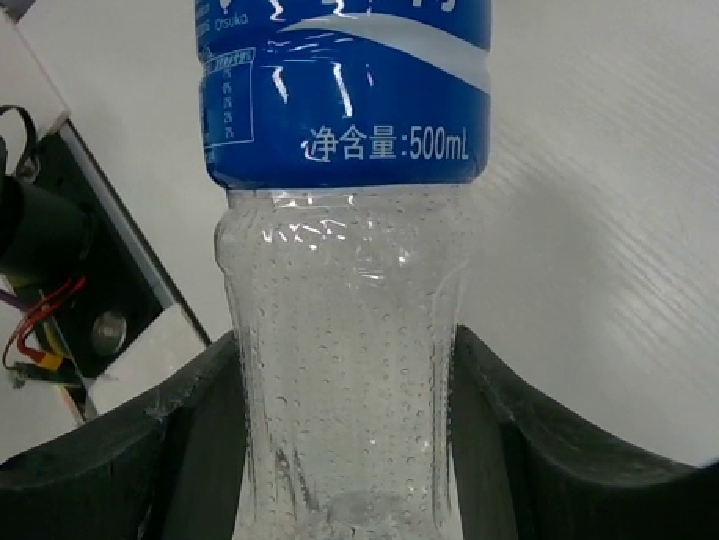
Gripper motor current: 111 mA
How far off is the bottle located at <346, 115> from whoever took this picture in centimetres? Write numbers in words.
Eleven centimetres
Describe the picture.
A dark gripper holds a clear plastic bottle with a blue label over a pale surface, with dark equipment and wires at the left.
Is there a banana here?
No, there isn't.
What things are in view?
A clear plastic bottle with a blue label, two dark gripper fingers, a pale surface, and some dark equipment with red wires.
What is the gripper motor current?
111 mA
